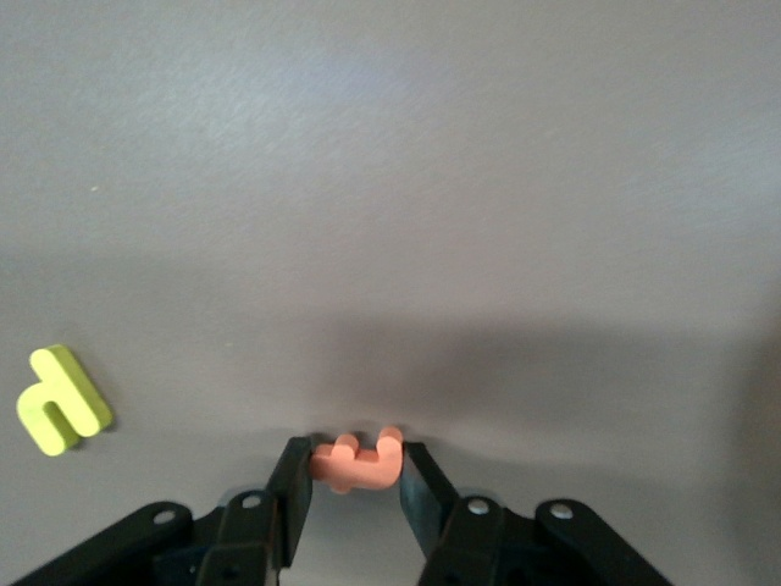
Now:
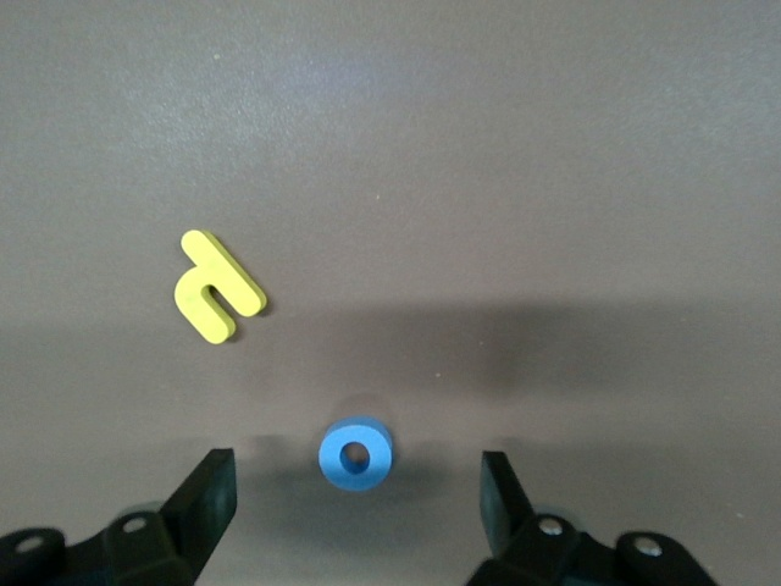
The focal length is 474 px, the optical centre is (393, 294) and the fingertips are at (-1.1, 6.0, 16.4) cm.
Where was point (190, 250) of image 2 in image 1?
[38, 367]
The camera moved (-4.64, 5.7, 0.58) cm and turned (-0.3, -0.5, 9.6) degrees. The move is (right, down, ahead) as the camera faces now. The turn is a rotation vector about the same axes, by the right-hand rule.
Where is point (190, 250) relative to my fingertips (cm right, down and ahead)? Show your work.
Same point in image 1: (38, 367)
Lens distortion: small
Corrected for the turn = (38, 367) rotated by (0.3, 0.5, -9.6) degrees = (62, 421)
Disparity in y = 421 - 250 = 171 px
Pixels from centre = 421 - 294 = 127 px
Depth = (focal length * move down - pixels from centre * move ahead) / disparity = (474 * 5.7 - 127 * 0.58) / 171 = (2701.8 - 73.66) / 171 = 2628.14 / 171 = 15.4 cm
Right of the camera = (x - centre x) * depth / focal length = (190 - 393) * 15.4 / 474 = -6.6 cm
Down from the camera = (y - centre y) * depth / focal length = (250 - 294) * 15.4 / 474 = -1.4 cm
From the fingertips = (right, down, depth) - fingertips = (-6.6, -1.4, 15.4) - (-1.1, 6.0, 16.4) = (-5.5, -7.4, -1.0) cm
Between the fingers? no
